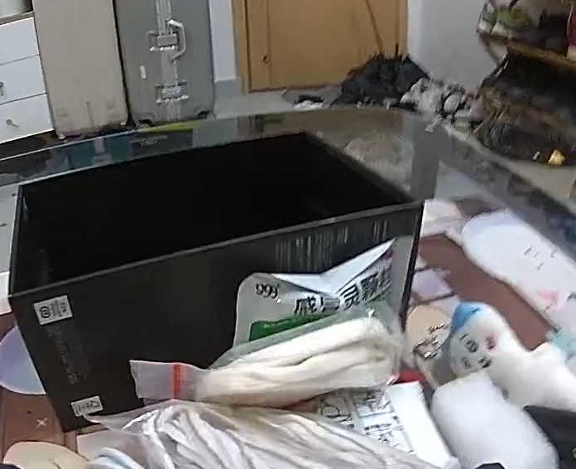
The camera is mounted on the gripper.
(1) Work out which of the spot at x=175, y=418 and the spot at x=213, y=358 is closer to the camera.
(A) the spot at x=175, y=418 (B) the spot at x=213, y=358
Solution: (A)
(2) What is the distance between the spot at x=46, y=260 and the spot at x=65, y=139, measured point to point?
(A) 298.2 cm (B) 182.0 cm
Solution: (B)
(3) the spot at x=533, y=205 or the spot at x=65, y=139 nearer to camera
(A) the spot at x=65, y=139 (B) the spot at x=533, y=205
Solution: (B)
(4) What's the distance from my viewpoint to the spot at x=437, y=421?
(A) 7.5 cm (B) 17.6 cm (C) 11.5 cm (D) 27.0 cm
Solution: (B)
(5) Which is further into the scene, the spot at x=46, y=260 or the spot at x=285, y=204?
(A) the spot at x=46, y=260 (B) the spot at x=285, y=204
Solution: (B)
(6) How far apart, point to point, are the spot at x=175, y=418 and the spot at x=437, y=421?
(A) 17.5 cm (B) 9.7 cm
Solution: (B)
